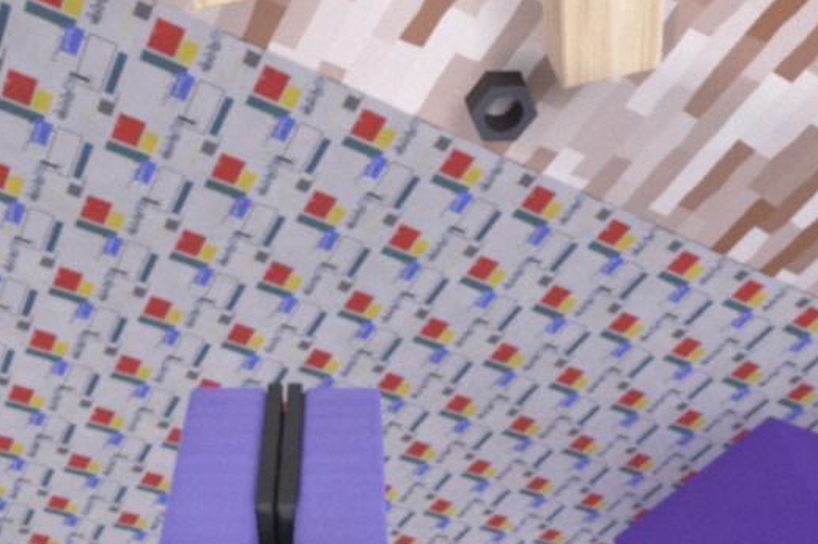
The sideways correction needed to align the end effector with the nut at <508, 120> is 8.1 centimeters to the right.
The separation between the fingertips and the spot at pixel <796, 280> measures 41.5 centimeters.
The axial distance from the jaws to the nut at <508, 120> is 25.9 centimeters.
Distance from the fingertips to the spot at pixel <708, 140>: 33.4 centimeters.
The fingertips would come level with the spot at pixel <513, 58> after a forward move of 26.2 centimeters.
